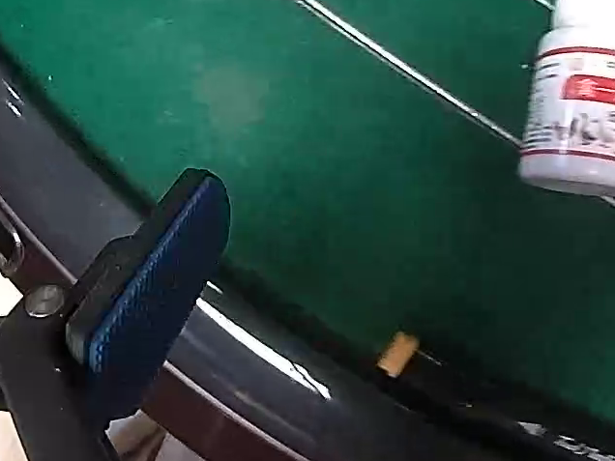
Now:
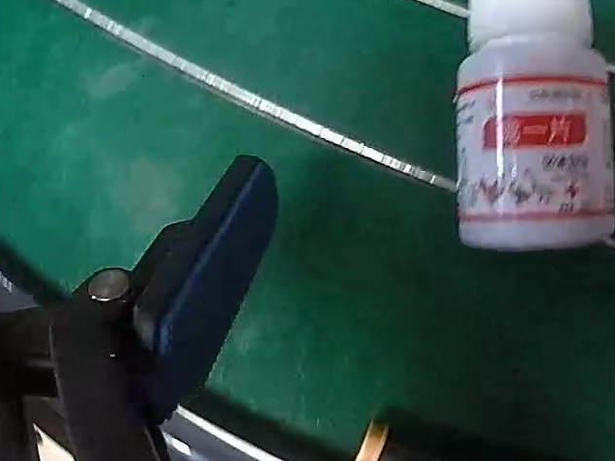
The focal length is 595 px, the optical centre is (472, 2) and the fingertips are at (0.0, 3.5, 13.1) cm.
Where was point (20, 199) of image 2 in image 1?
[89, 75]
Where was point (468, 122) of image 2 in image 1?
[551, 77]
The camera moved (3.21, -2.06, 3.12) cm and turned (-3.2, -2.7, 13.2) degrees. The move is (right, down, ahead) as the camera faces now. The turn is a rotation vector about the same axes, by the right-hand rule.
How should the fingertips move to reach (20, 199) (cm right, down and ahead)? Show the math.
Match in image 1: (89, 75)
Lens distortion: too large to triangulate
Depth ≈ 13.8 cm
Right of the camera ≈ -14.1 cm
Down from the camera ≈ 6.1 cm
Offset = (right, down, depth) - fingertips = (-14.1, 6.1, 13.8) - (0.0, 3.5, 13.1) = (-14.1, 2.6, 0.7) cm
If I closed now, would that point be between the fingertips? no
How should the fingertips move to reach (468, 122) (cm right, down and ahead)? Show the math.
Match in image 1: (551, 77)
Lens distortion: small
With the camera's turn undone = (551, 77) rotated by (3.2, 2.7, -13.2) degrees = (590, 21)
Parallax in x = 590 - 468 = 122 px
Pixels from centre = 590 - 472 = 118 px
Depth = (focal length · move right - pixels from centre · move ahead) / parallax = (595 · 3.21 - 118 · 3.12) / 122 = (1909.95 - 368.16) / 122 = 1541.79 / 122 = 12.6 cm
Right of the camera = (x - centre x) · depth / focal length = (468 - 472) · 12.6 / 595 = -0.1 cm
Down from the camera = (y - centre y) · depth / focal length = (122 - 2) · 12.6 / 595 = 2.5 cm
Offset = (right, down, depth) - fingertips = (-0.1, 2.5, 12.6) - (0.0, 3.5, 13.1) = (-0.1, -1.0, -0.5) cm
If I closed now, would that point be between the fingertips? yes
